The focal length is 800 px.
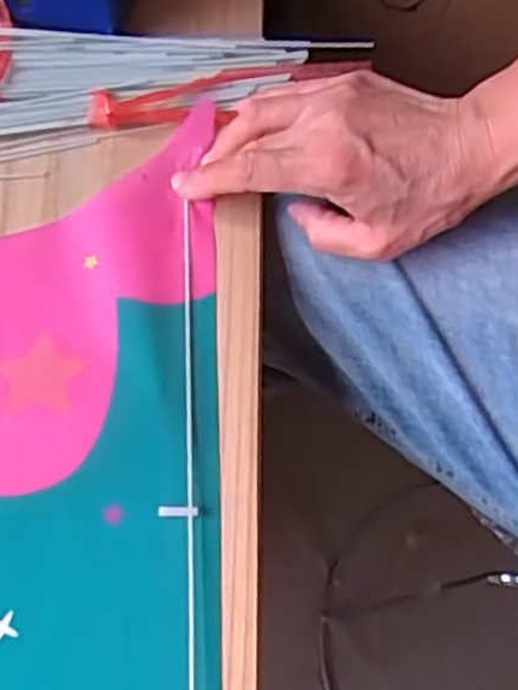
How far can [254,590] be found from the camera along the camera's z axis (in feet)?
1.17

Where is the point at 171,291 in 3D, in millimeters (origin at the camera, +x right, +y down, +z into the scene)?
(-45, -27, 403)

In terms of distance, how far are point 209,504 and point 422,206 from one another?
0.17 m

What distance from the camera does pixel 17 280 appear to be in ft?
1.30

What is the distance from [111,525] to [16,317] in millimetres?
113

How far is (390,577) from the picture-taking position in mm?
882

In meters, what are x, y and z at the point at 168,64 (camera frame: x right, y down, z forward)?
(-0.051, -0.159, 0.447)

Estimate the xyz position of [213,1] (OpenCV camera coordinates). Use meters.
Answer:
(-0.029, -0.213, 0.493)

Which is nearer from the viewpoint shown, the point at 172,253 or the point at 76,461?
the point at 76,461

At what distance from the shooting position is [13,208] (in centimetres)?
41.6

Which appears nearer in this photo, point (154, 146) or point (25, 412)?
point (25, 412)

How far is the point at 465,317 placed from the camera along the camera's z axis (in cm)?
41.9

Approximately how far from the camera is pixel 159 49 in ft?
1.47

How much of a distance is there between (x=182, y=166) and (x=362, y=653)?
1.951 ft

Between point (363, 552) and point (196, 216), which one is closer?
point (196, 216)

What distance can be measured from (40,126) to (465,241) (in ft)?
0.77

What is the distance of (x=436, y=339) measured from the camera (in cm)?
42.1

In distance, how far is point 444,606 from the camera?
0.86 metres

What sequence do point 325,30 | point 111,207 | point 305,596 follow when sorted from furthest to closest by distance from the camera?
point 305,596, point 325,30, point 111,207

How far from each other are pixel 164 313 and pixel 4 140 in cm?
13.5

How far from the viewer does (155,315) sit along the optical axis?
396 mm

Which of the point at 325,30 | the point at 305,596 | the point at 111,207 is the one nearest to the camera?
the point at 111,207

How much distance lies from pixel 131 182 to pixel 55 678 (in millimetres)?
242
